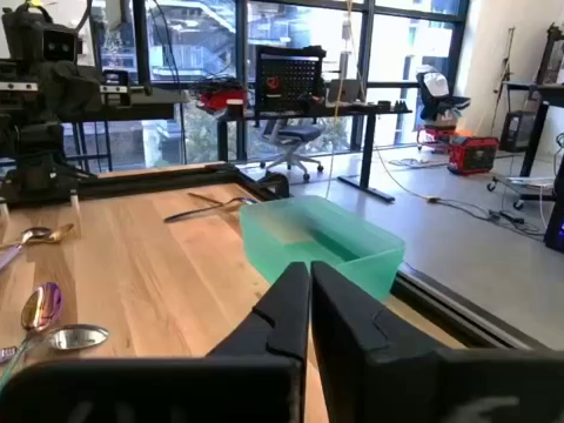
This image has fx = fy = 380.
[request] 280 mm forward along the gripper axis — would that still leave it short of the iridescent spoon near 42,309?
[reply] No
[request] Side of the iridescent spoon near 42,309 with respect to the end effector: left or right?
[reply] left
